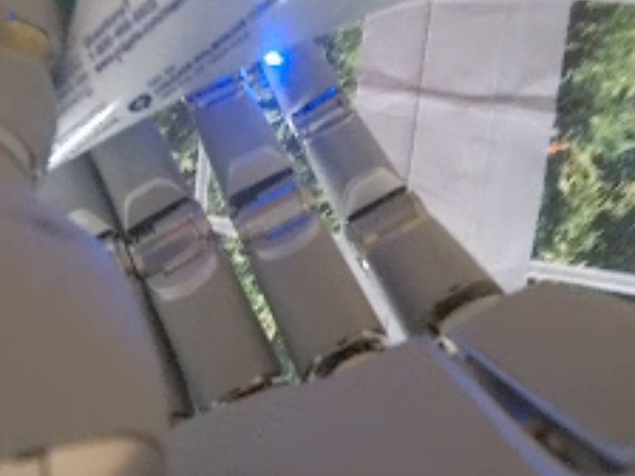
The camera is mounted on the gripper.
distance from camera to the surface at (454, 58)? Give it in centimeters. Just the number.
49.6
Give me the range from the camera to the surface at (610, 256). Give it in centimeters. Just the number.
51.5
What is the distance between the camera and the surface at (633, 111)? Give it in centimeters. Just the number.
50.4
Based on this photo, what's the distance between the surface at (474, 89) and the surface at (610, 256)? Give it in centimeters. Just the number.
15.6
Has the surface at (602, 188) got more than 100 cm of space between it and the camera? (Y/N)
N
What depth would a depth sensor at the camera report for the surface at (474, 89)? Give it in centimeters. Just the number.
49.9
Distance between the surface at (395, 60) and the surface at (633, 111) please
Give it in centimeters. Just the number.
17.8
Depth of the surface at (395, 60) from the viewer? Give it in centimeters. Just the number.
49.5
